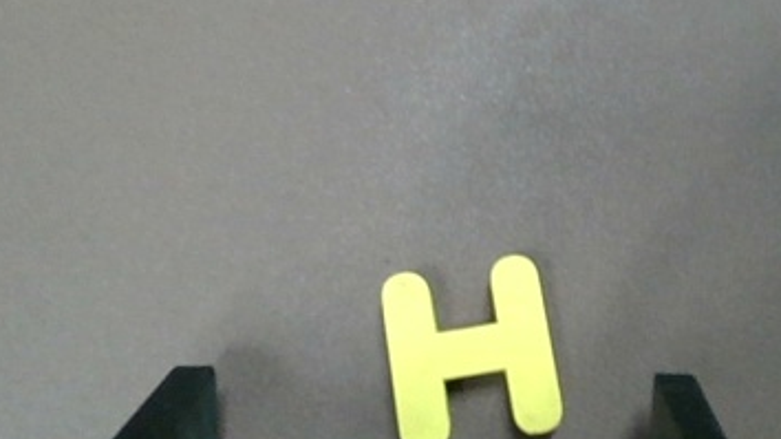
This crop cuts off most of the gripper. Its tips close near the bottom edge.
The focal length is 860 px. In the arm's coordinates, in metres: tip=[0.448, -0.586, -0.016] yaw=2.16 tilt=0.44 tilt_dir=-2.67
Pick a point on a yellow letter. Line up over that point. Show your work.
Yellow letter: at (512, 345)
Spot straight below the gripper: (433, 425)
Error right in the image ≈ 0.014 m
Error up in the image ≈ 0.014 m
Image right, in the arm's axes = (cos(yaw), sin(yaw)) = (cos(2.16), sin(2.16)) = (-0.556, 0.831)
Image up, in the arm's axes = (-sin(yaw), cos(yaw)) = (-0.831, -0.556)
Move = error right × image right + error up × image up = 0.014 × (-0.556, 0.831) + 0.014 × (-0.831, -0.556) = (-0.019, 0.004) m
Goal = tip + move = (0.448, -0.586) + (-0.019, 0.004) = (0.429, -0.582) m
Distance to move = √((-0.019)² + 0.004²) = 0.019 m
Lined up already (within 0.02 m)? 0.019 < 0.02, so yes
